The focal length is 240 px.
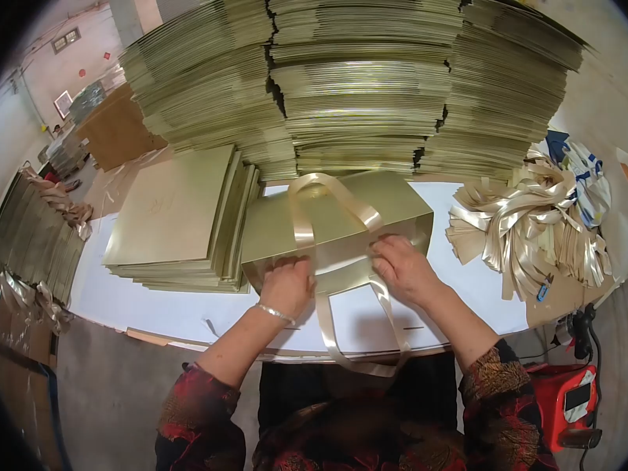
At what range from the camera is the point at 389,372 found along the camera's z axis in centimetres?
38.9

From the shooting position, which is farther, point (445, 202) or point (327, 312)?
point (445, 202)

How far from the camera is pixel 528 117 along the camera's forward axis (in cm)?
32.6

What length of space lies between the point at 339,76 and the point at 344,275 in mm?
365

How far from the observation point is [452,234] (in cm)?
47.0

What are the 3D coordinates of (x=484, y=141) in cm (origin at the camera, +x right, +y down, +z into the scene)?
(40.5, -23.1, 44.1)

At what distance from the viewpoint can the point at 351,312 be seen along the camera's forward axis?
41.9 cm

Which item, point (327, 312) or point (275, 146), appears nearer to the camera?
point (327, 312)

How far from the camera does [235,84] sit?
344mm

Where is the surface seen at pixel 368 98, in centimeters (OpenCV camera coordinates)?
(9.3, -24.4, 37.0)

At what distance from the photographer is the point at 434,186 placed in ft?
1.713

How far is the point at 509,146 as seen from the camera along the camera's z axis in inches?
16.74

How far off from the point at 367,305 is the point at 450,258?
0.212m

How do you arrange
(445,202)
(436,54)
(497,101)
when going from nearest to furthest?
(436,54), (497,101), (445,202)

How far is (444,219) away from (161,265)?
589mm

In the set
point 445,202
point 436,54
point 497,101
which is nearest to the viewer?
point 436,54

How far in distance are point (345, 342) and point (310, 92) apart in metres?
0.448

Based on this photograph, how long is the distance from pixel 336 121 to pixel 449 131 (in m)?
0.254

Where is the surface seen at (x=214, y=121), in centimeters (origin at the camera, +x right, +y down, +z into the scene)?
(-21.2, -23.6, 43.1)

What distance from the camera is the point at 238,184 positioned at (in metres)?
0.524

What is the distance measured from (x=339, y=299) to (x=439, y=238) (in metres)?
0.255

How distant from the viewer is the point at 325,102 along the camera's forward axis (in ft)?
1.292
